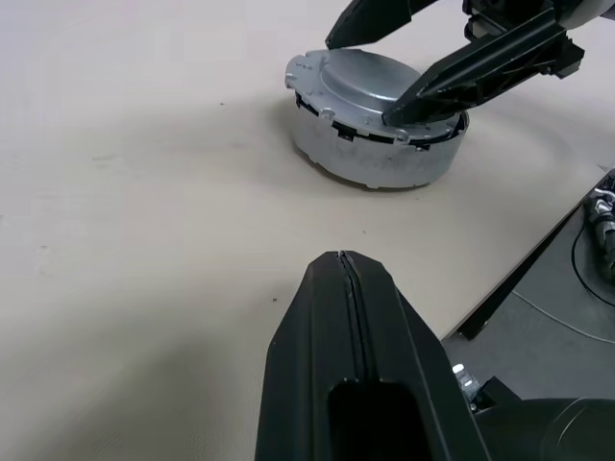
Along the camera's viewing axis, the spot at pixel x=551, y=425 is 30 cm out.
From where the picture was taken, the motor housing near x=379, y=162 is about 17 cm away.
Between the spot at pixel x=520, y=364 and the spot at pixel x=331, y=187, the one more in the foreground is the spot at pixel x=331, y=187.
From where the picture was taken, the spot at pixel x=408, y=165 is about 17 cm away.
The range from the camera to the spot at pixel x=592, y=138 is 25 cm.
